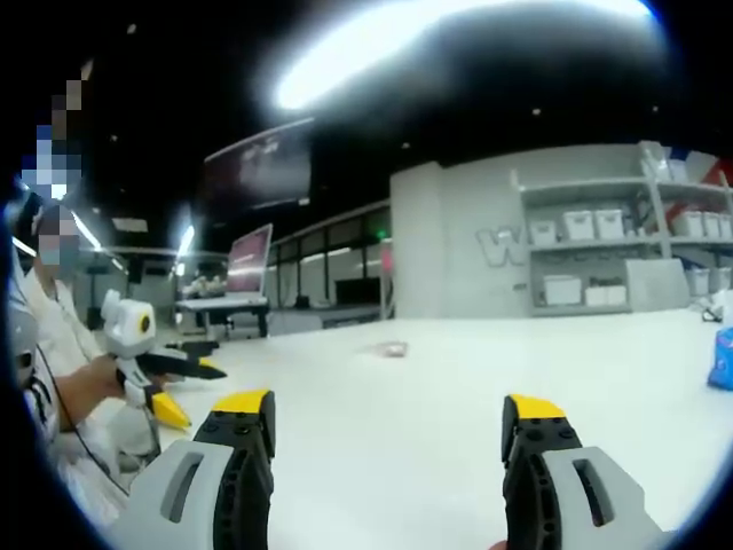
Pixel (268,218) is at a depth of 2.5 feet.
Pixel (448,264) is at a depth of 9.7 feet.
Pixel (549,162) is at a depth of 7.3 feet.
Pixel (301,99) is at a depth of 5.0 feet.
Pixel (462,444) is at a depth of 0.6 feet.
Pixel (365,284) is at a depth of 11.2 feet.
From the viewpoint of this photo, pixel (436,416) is 0.8 feet away.
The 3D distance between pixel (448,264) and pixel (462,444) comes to 9.5 feet.
